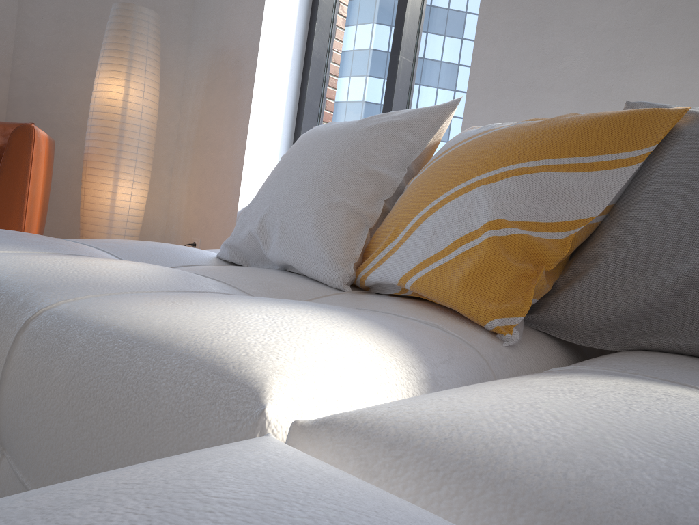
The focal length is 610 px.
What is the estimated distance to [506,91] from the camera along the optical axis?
2.31m

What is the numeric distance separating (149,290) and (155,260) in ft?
1.80

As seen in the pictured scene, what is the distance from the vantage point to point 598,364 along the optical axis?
2.35 ft

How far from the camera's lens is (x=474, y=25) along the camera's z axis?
9.64 ft

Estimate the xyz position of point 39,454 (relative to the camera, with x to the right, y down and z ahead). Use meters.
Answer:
(-0.31, 0.19, 0.61)

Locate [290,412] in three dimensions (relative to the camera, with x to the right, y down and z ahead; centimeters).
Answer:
(-5, 12, 47)

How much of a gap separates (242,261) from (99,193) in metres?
2.02

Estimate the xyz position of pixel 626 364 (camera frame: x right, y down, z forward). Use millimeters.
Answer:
(329, 120, 718)

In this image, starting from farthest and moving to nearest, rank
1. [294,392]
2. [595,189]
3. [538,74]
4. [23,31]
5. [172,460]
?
[23,31], [538,74], [595,189], [294,392], [172,460]

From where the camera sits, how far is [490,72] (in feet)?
7.72

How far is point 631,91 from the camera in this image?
202 cm

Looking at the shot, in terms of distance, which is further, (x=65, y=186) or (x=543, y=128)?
(x=65, y=186)

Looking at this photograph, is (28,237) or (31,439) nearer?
(31,439)

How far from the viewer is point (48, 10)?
3550mm

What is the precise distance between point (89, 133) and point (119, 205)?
404 millimetres

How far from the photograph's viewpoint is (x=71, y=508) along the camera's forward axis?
214mm

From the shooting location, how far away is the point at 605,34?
6.84 feet

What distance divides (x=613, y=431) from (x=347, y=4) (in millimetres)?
3455

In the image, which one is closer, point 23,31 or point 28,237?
point 28,237

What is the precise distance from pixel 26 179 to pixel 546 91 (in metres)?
2.07

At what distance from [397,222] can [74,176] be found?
3077mm

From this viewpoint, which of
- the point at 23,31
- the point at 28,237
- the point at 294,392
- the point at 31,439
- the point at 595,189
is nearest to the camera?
the point at 294,392

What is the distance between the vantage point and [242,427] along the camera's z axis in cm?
45
